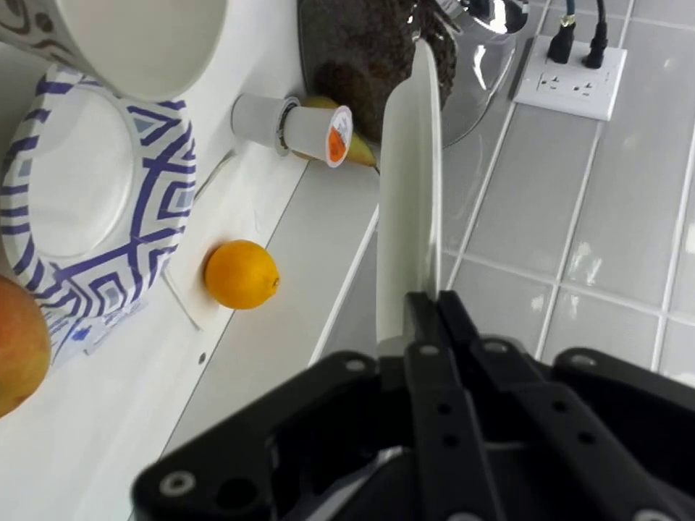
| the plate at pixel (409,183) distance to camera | 16 centimeters |
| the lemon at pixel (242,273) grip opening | 7 centimeters |
